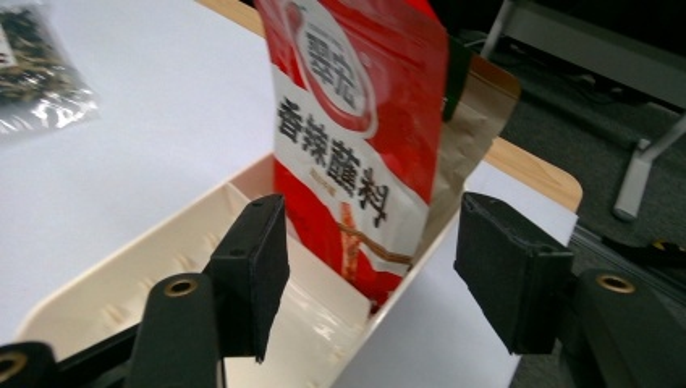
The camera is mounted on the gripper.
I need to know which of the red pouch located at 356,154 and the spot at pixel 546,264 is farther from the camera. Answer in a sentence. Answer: The red pouch located at 356,154 lies farther out.
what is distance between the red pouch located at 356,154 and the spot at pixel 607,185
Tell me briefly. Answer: Somewhere around 1.519 m.
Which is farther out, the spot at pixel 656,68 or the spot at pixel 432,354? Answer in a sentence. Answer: That would be the spot at pixel 656,68.
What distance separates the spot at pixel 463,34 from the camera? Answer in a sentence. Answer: It's 1.908 m away.
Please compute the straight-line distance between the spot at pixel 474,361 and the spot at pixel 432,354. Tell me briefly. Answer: Roughly 0.030 m in a straight line.
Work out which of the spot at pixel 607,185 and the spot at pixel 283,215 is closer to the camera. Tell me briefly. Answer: the spot at pixel 283,215
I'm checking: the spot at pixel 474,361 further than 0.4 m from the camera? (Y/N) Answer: N
